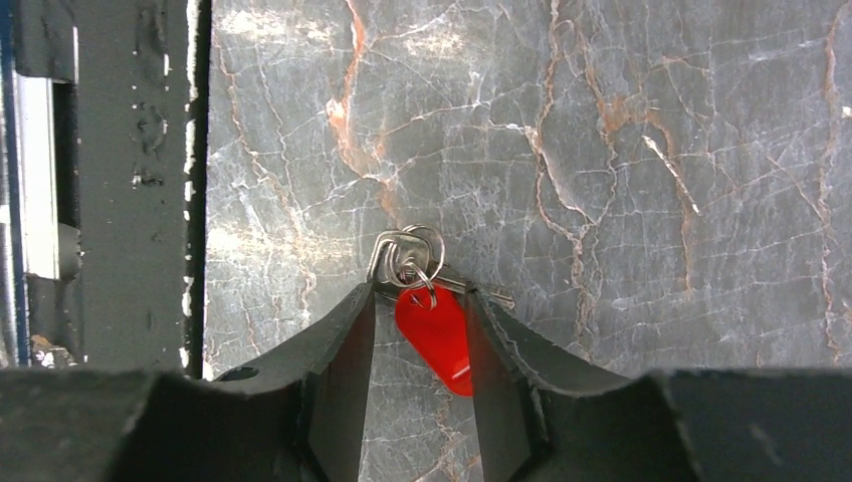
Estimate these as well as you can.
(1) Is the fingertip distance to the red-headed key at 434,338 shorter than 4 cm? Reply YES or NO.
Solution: YES
